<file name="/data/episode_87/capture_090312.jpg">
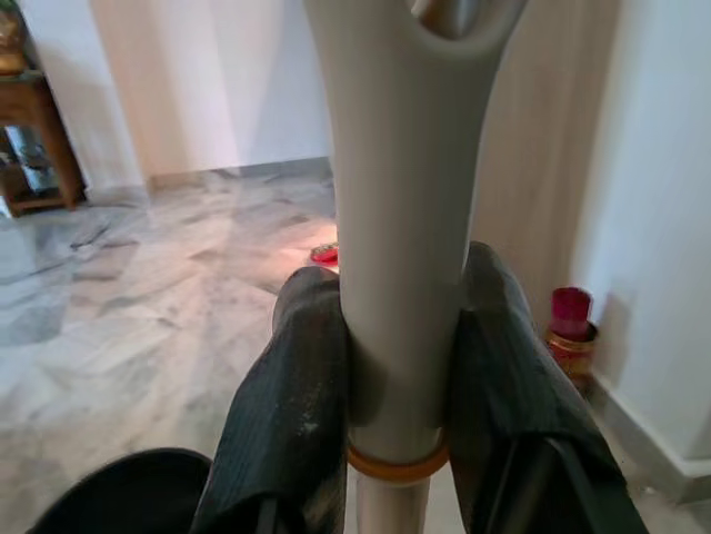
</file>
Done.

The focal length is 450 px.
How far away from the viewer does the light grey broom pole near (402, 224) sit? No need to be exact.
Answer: 6 cm
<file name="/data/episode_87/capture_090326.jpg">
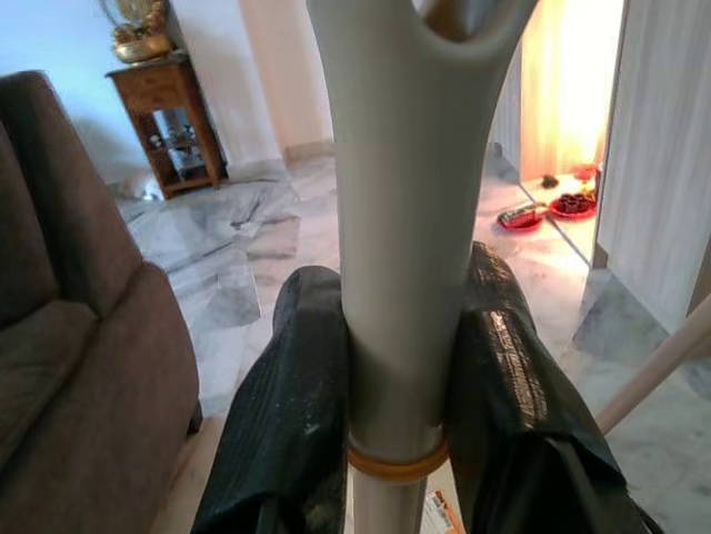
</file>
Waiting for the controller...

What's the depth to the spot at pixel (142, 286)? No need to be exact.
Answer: 89 cm
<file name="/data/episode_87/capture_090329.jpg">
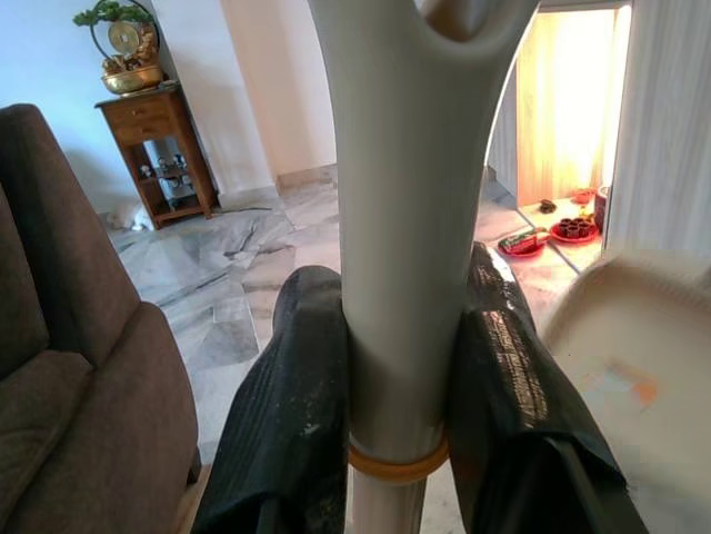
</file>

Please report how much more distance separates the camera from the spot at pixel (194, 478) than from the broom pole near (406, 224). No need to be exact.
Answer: 94 cm
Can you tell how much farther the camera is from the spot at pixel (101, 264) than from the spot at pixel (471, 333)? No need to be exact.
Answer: 75 cm
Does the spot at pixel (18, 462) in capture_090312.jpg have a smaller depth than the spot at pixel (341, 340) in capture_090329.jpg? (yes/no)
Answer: no
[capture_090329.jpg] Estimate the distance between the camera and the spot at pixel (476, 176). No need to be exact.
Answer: 7 cm
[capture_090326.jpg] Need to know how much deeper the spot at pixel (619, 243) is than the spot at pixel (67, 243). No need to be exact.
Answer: 38 cm
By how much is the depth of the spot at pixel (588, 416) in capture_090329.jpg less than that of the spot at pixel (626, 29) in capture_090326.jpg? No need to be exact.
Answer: 94 cm
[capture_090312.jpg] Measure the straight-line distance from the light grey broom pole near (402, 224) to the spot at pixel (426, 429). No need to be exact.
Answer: 4 cm
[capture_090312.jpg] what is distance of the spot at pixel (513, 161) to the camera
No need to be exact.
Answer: 92 cm
